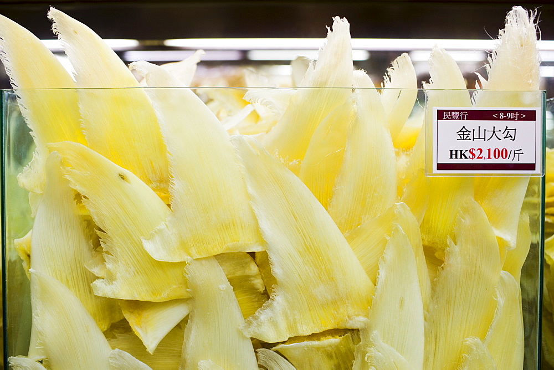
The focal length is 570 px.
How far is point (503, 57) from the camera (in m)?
0.505
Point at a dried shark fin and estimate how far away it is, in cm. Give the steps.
Location: (450, 185)
Opposite edges: (440, 257), (446, 54)
Size in the image = √((446 - 440)² + (257 - 54)²) = 203 px
True size ≈ 17.7 cm
Distance = focal length · true size / size in the image = 570 · 17.7 / 203 = 49.7 cm
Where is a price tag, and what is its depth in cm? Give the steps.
Location: (487, 140)
Opposite edges: (432, 140), (541, 141)
Size in the image = √((541 - 432)² + (141 - 140)²) = 109 px
True size ≈ 9.4 cm
Distance = focal length · true size / size in the image = 570 · 9.4 / 109 = 49.2 cm
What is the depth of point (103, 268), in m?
0.474
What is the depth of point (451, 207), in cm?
49.5
